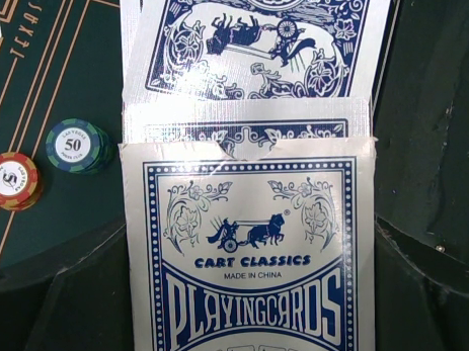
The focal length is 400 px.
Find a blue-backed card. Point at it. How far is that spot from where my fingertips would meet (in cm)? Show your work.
Where the fingertips would meet: at (257, 206), depth ≈ 14.9 cm
Blue-backed card: at (268, 8), depth ≈ 10.5 cm
Forward = object depth − fingertip depth = 10.5 − 14.9 = -4.4 cm
Right of the fingertips ≈ 0.5 cm
Down from the fingertips ≈ -5.7 cm
Total distance = √(forward² + right² + down²) = √((-4.4)² + 0.5² + (-5.7)²) = 7.2 cm
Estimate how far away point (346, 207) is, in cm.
10.4
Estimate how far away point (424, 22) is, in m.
0.356
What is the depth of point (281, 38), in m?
0.104
